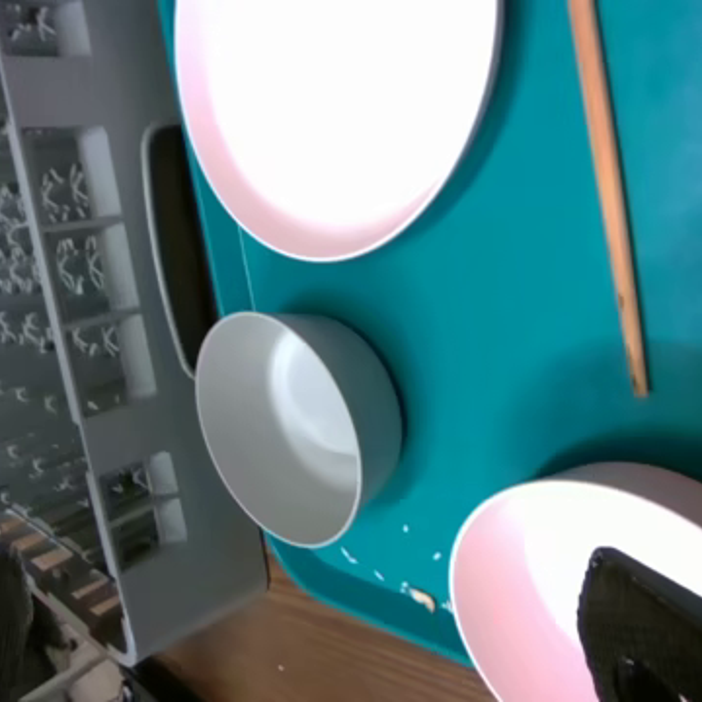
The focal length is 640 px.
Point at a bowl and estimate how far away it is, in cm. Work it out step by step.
Position in the image: (299, 410)
Endpoints: (299, 316), (299, 545)
Size in pixels = 545 - 316 = 229 px
Real size ≈ 11.5 cm
Distance from the camera = focal length × real size / size in pixels = 640 × 11.5 / 229 = 32.1 cm
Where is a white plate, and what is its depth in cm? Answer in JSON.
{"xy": [334, 86], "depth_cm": 28.5}
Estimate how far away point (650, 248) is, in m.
0.210
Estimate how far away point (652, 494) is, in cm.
19.2
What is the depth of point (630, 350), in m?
0.219
